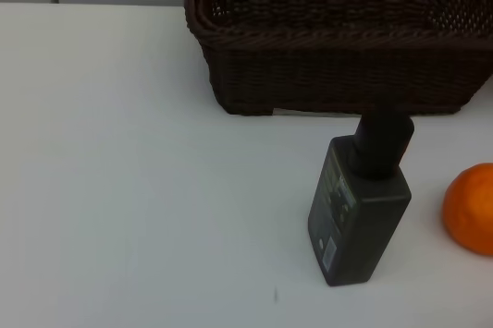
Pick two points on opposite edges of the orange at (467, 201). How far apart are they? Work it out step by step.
Physical span ≈ 6.4 cm
Edges: (467, 169), (467, 249)
Span in the image = 249 - 169 = 80 px
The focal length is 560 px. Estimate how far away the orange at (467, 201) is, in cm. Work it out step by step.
Depth = focal length × physical span / span in the image = 560 × 6.4 / 80 = 44.8 cm
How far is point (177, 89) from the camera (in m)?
0.588
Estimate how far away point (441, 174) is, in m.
0.515
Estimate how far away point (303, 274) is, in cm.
44.1
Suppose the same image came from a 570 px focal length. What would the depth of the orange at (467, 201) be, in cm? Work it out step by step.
Depth = focal length × physical span / span in the image = 570 × 6.4 / 80 = 45.6 cm
